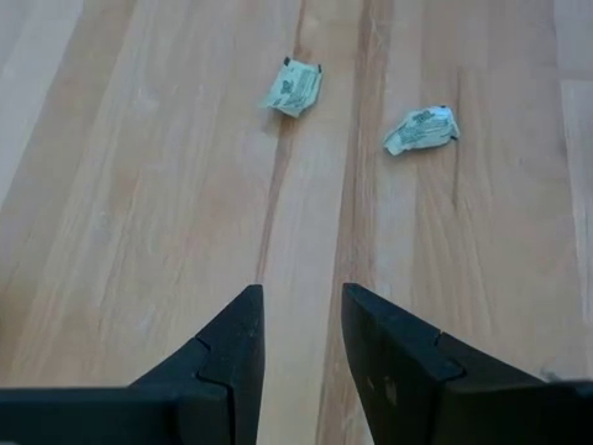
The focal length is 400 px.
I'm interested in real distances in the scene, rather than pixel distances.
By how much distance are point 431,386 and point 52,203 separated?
28.1cm

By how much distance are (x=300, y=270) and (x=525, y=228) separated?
0.141 m

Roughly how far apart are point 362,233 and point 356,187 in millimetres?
32

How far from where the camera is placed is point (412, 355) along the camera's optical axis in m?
0.068

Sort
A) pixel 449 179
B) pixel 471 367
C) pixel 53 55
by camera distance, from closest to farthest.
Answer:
1. pixel 471 367
2. pixel 449 179
3. pixel 53 55

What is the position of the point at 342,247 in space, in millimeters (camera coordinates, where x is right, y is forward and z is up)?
(28, 253, -16)

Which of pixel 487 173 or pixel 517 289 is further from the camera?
pixel 487 173

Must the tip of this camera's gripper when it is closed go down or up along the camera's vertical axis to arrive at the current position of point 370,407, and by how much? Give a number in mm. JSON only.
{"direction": "down", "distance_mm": 20}

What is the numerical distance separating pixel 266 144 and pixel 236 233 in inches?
2.68

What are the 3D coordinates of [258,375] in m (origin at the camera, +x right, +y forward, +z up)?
(-0.008, 0.088, -0.034)

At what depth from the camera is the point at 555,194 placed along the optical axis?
0.873 feet

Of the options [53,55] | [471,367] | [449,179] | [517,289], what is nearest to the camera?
[471,367]

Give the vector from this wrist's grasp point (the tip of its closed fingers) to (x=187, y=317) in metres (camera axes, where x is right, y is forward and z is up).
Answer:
(-0.067, 0.128, -0.037)

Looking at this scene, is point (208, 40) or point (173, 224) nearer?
point (173, 224)

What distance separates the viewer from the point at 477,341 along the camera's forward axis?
0.234m

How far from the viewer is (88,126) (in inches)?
11.27

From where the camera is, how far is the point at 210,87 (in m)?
0.298

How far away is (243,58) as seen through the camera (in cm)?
30.7

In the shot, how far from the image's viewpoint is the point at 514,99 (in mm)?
291

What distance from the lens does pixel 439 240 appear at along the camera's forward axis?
10.04 inches

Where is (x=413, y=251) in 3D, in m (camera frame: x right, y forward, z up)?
(0.071, 0.253, -0.018)

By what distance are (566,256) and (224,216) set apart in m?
0.210

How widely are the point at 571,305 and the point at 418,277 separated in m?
0.086

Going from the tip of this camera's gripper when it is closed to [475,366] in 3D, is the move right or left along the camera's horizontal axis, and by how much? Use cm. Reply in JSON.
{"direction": "right", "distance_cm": 2.7}

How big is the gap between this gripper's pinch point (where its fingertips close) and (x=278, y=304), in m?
0.135

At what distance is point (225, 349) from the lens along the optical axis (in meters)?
0.068

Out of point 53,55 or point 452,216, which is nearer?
point 452,216
